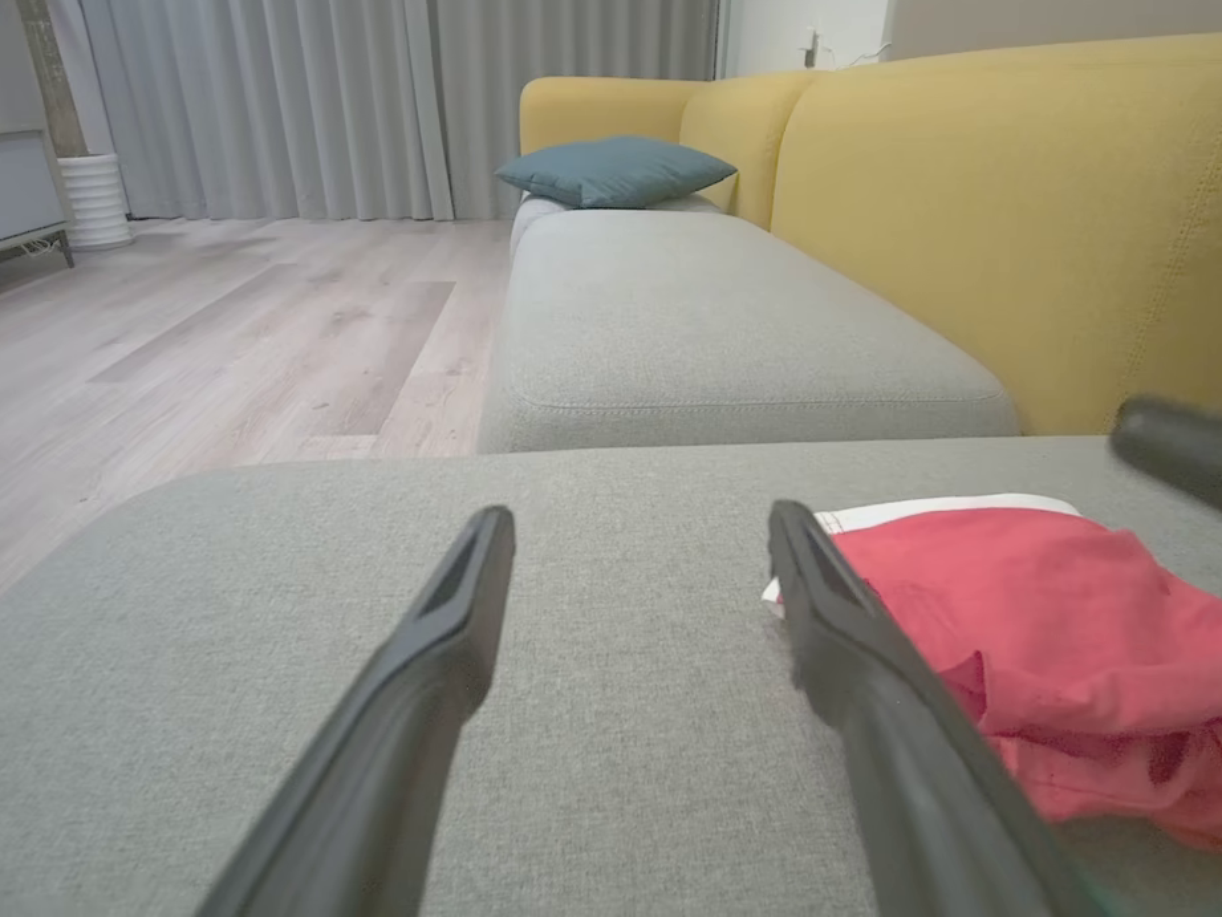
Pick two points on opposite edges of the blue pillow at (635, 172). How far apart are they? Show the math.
Actual size ≈ 66.2 cm
Edges: (496, 172), (735, 172)
Size in pixels = 735 - 496 = 239 px
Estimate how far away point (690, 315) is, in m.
0.74
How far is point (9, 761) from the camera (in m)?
0.23
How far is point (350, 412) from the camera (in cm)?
135.6
